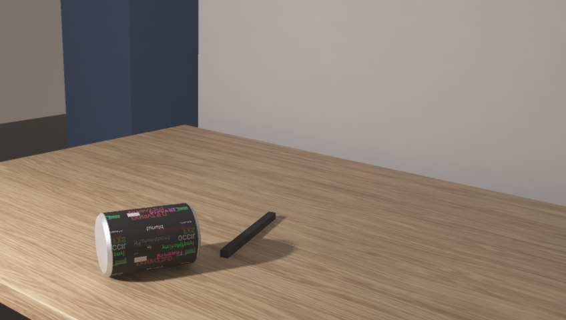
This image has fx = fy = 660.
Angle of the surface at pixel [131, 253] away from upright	0 degrees
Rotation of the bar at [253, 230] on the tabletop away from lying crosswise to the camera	69 degrees
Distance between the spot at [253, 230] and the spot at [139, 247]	20 centimeters
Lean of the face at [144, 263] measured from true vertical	27 degrees
